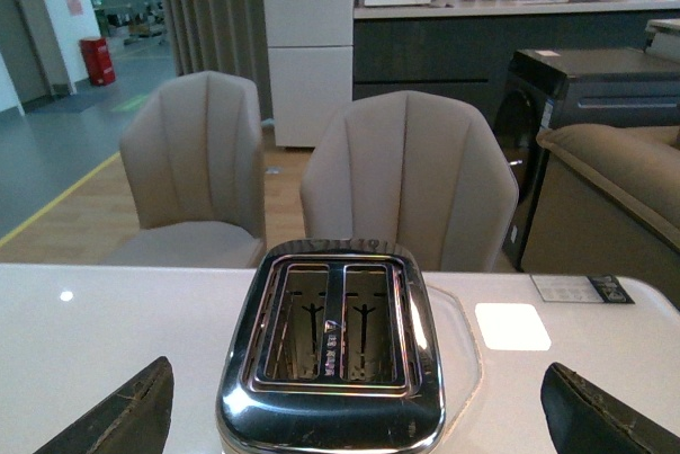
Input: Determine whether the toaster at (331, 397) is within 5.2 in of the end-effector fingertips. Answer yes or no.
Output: No
